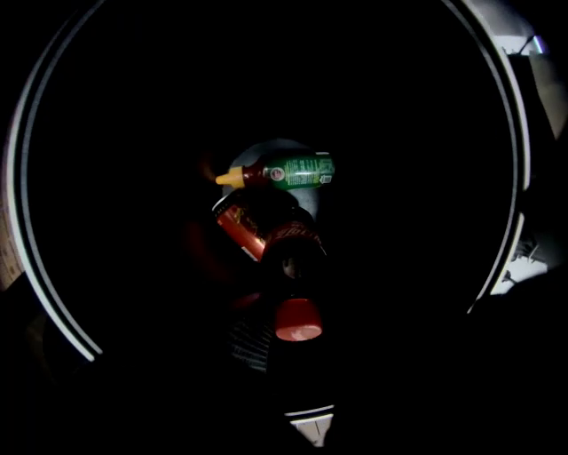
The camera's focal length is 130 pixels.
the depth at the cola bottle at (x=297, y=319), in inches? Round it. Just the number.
3
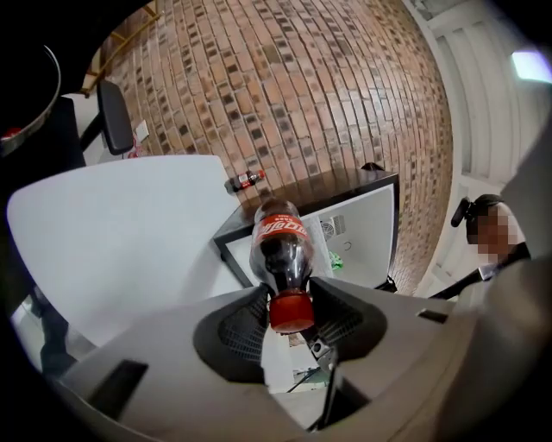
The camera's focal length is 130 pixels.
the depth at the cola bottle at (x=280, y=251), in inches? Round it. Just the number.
4
